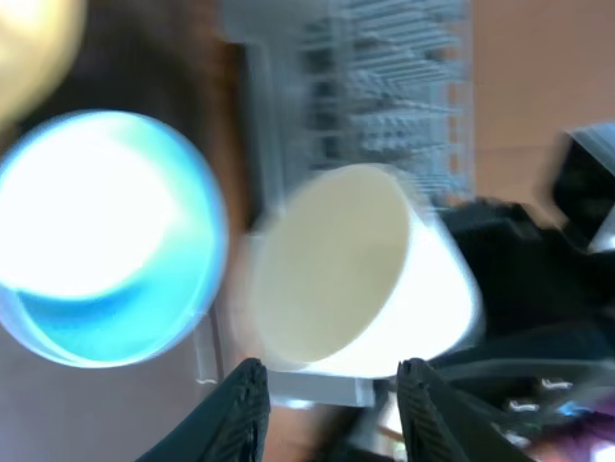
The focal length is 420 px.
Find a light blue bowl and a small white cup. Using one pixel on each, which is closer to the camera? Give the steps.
Light blue bowl: at (100, 245), depth ≈ 23.4 cm
Small white cup: at (376, 244), depth ≈ 13.2 cm
Compare the depths: 13.2 < 23.4
Closer: small white cup
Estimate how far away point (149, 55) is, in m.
0.260
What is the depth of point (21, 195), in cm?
19.8
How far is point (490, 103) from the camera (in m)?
0.837
